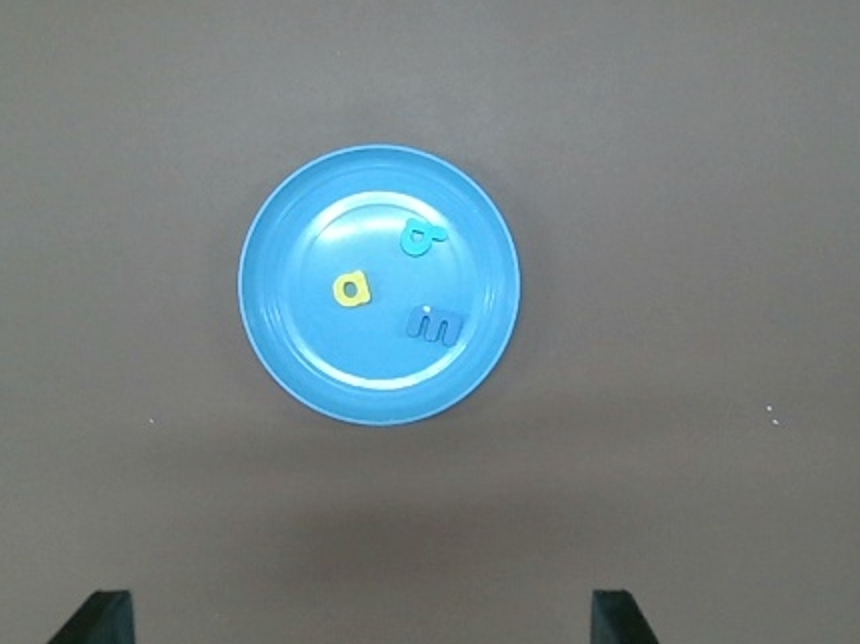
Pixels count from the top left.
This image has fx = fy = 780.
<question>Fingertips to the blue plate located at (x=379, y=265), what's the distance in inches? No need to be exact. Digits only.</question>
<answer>16</answer>
